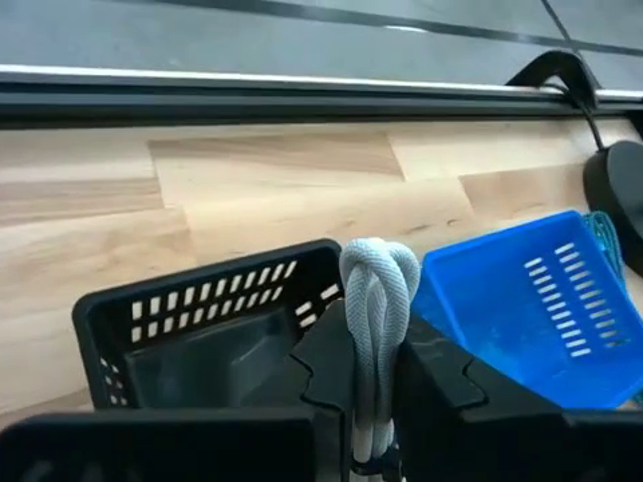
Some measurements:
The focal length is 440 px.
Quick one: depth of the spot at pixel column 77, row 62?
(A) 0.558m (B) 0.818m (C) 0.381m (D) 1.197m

(D) 1.197m

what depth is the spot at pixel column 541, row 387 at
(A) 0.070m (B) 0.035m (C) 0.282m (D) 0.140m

(C) 0.282m

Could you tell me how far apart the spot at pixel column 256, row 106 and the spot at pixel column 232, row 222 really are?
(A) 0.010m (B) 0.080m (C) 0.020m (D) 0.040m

(B) 0.080m

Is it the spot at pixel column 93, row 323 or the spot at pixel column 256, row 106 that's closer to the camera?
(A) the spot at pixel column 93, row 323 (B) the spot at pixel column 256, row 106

(A) the spot at pixel column 93, row 323

